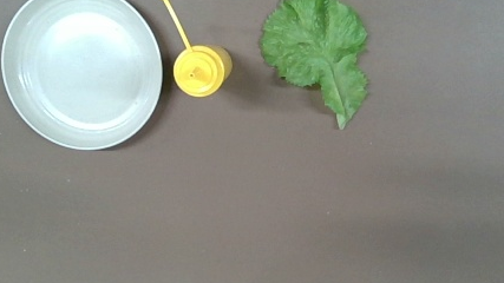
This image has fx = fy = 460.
Q: how wide is the leaf, more than 6 cm?
A: Yep.
Q: How far is the leaf from me, looking through this camera? (in centimetres)
A: ~53.8 cm.
